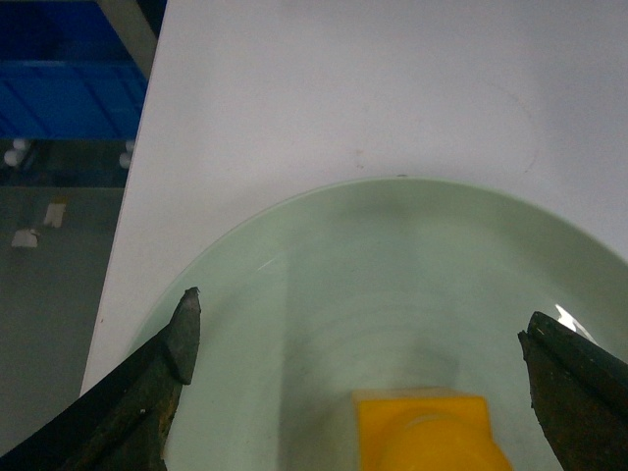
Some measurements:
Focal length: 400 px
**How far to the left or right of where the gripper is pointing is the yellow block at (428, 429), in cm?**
Right by 1.5 centimeters.

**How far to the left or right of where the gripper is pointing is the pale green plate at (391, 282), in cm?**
Right by 1.5 centimeters.

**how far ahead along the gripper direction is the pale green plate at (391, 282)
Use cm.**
3.8 centimeters.

